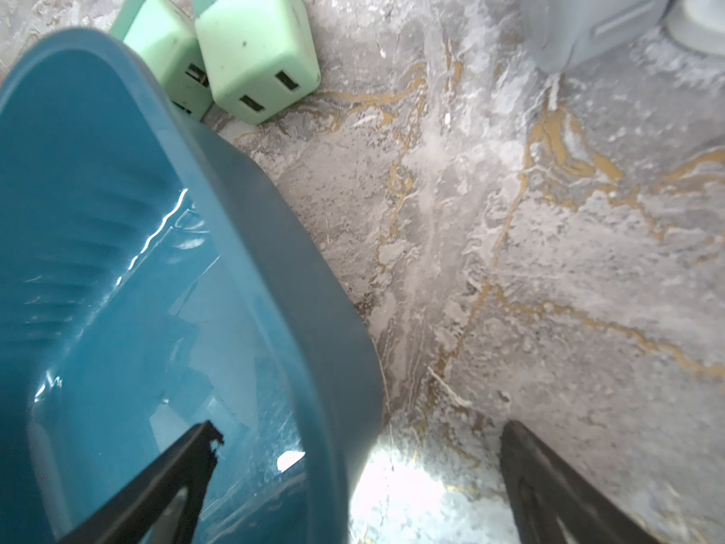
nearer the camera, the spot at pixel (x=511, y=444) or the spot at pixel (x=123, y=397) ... spot at pixel (x=511, y=444)
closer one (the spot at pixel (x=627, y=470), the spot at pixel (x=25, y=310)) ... spot at pixel (x=627, y=470)
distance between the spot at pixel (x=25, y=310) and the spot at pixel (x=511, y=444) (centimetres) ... 23
